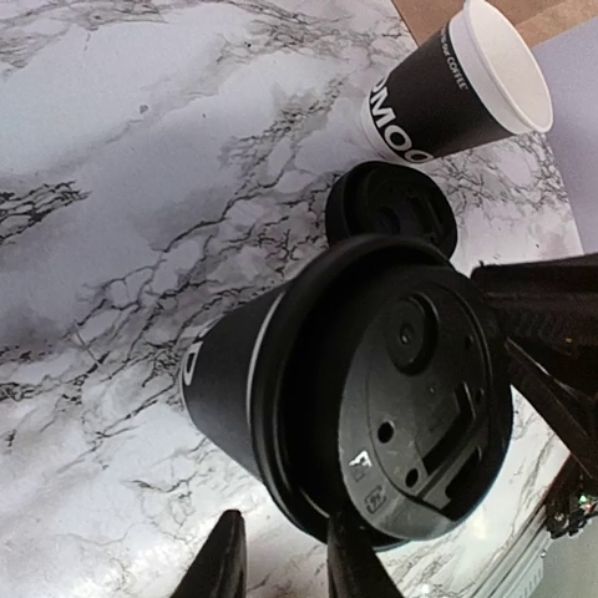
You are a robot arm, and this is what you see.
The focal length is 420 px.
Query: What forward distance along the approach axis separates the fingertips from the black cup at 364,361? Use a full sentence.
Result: The black cup at 364,361 lies ahead of the gripper tips, along the gripper axis, by 1.5 centimetres.
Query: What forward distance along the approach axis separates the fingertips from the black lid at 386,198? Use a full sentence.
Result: The black lid at 386,198 lies ahead of the gripper tips, along the gripper axis, by 17.7 centimetres.
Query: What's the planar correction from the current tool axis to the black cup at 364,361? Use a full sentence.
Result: To center the black cup at 364,361 on the tool axis, the gripper moves 1.7 centimetres to the right and 3.9 centimetres up.
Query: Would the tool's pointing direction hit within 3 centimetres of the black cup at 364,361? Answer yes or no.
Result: No.
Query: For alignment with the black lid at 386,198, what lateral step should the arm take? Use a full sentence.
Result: To line the gripper up with the black lid at 386,198, it needs to move 6.0 centimetres to the right.
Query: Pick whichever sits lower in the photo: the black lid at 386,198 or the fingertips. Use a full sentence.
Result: The fingertips are lower in the photo.
